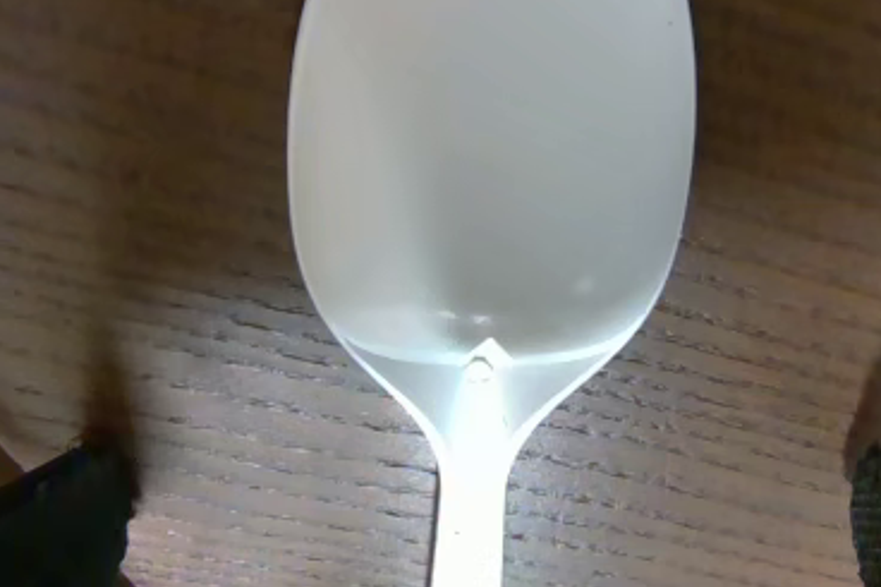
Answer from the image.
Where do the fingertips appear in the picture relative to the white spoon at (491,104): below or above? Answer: below
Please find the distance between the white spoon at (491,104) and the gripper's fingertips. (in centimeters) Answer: ~5.1 cm
